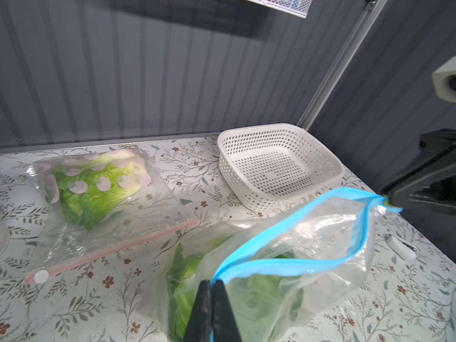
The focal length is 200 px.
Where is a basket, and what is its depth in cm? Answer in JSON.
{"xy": [275, 163], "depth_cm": 63.9}
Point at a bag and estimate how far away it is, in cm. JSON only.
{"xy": [121, 181], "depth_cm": 37.3}
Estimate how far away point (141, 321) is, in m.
0.303
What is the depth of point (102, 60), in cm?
44.1
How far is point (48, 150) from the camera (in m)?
0.482
